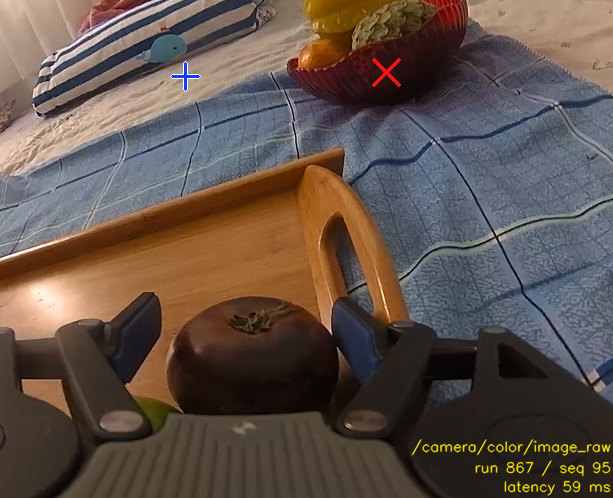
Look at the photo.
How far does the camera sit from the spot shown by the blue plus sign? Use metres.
0.733
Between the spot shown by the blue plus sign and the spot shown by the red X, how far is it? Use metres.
0.519
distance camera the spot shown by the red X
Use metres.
0.352
